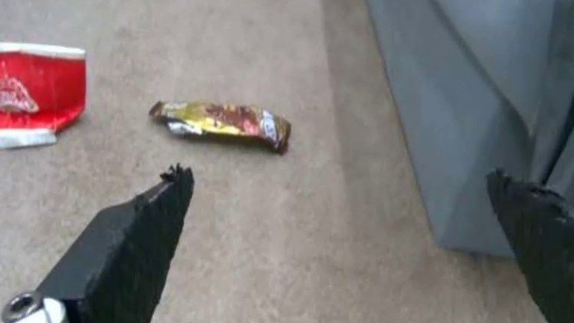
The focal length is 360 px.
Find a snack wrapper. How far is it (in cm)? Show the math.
Location: (221, 123)
Edges: (150, 109), (290, 134)
Size in the image = √((290 − 150)² + (134 − 109)²) = 142 px
True size ≈ 20.5 cm
Depth = focal length × true size ÷ size in the image = 360 × 20.5 ÷ 142 = 52.0 cm
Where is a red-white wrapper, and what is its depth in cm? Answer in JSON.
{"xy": [18, 96], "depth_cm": 43.6}
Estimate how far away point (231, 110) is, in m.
0.531
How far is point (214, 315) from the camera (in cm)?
36.6
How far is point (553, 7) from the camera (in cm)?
28.6
